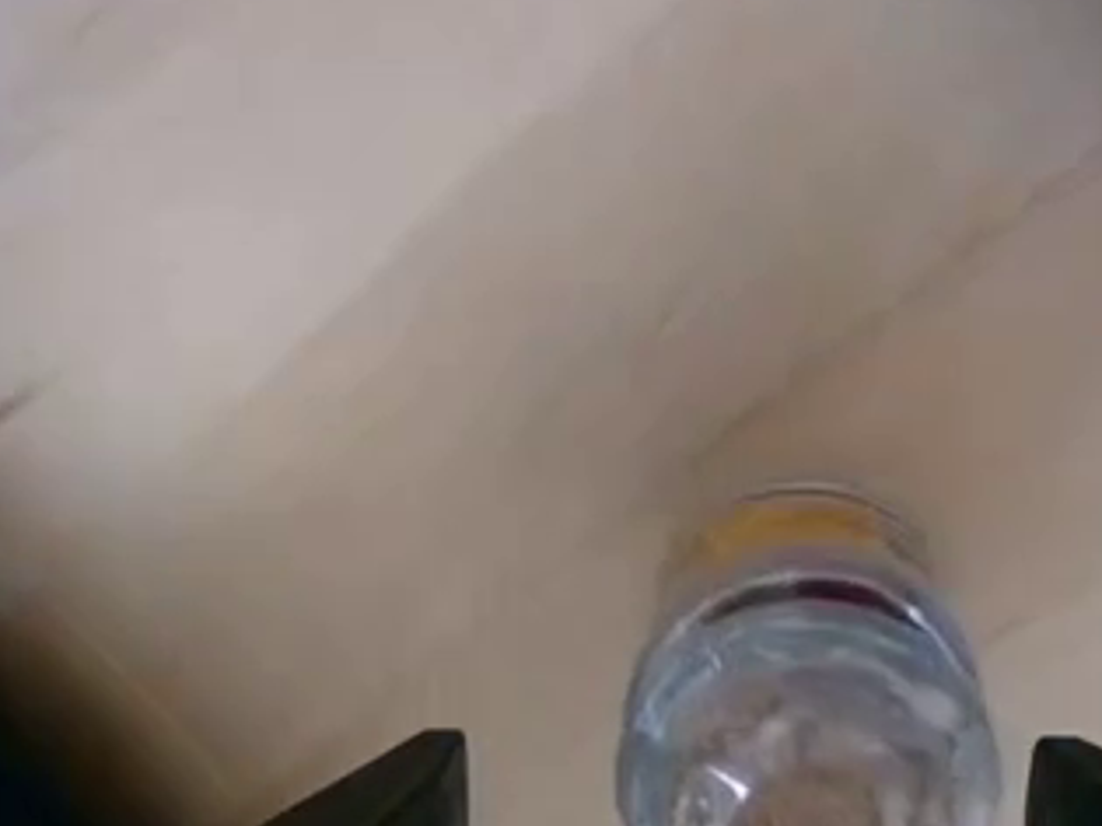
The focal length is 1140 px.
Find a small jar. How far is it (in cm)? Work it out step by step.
Location: (806, 768)
Opposite edges: (627, 717), (984, 717)
Size in pixels = 984 - 627 = 357 px
Actual size: about 3.5 cm
Distance = focal length * actual size / size in pixels = 1140 * 3.5 / 357 = 11.2 cm
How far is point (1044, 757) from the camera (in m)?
0.10
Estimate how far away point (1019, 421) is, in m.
0.15
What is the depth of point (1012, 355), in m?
0.15
